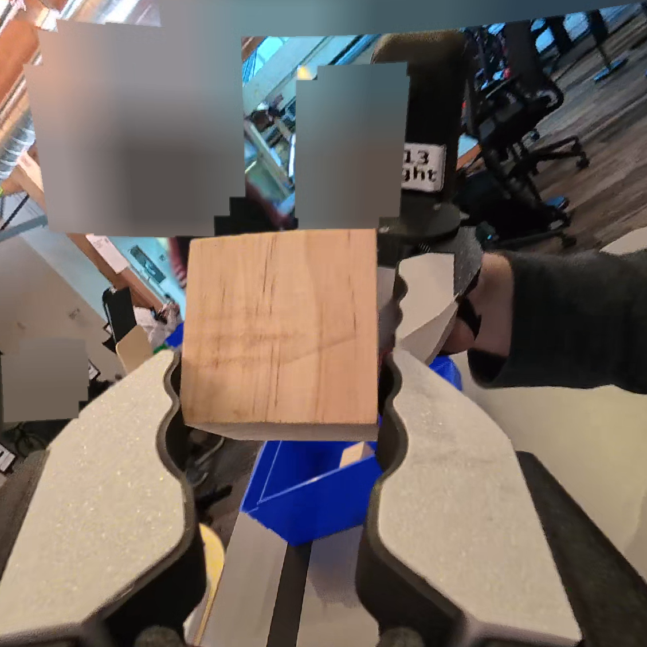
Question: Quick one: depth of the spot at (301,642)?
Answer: 46.4 cm

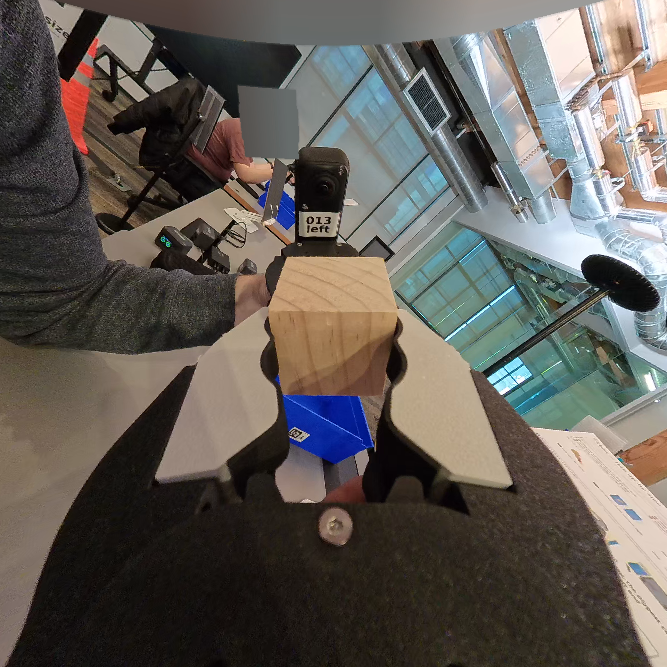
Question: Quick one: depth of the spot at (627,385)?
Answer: 374.3 cm

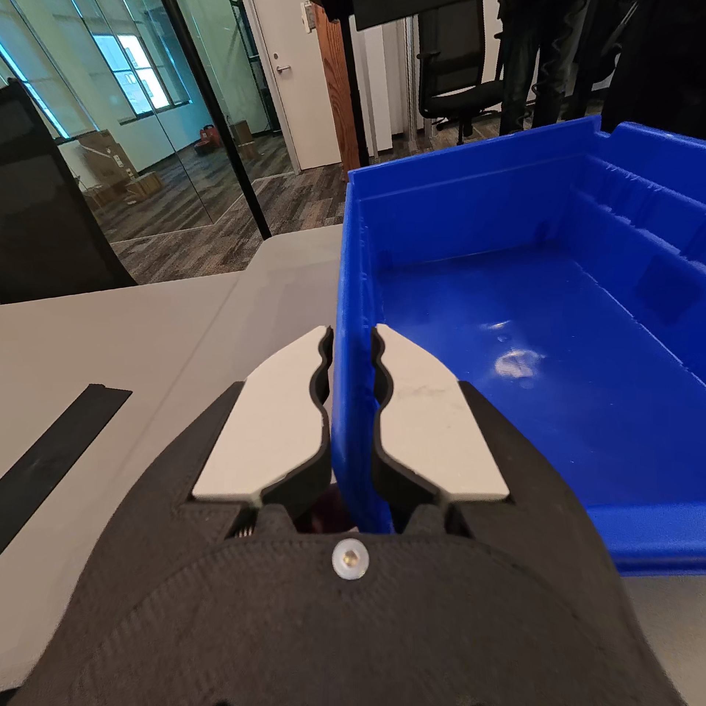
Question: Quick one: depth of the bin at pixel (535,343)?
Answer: 22.3 cm

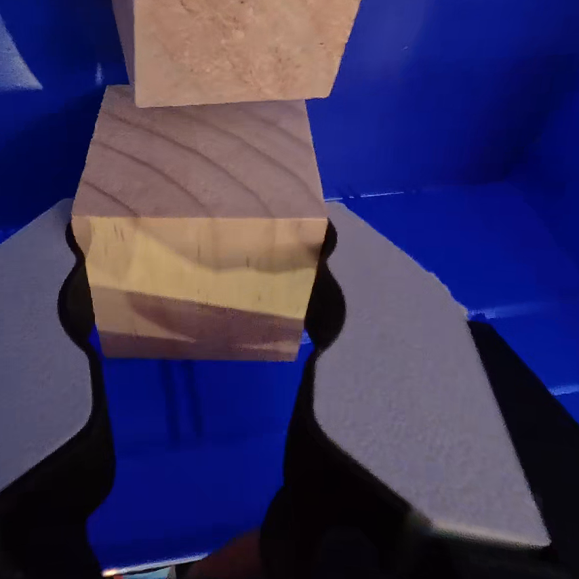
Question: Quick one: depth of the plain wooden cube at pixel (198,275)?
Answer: 11.6 cm

